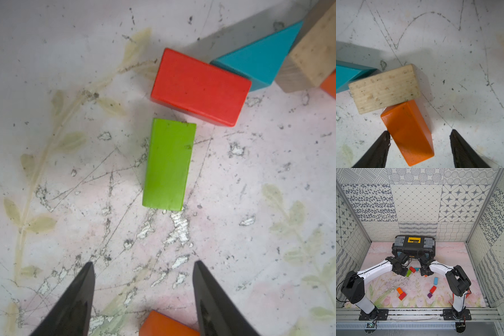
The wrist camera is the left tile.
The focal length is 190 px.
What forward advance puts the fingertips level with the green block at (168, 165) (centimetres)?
5.6 cm.

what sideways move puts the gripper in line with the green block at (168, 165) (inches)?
Right by 0.7 in.

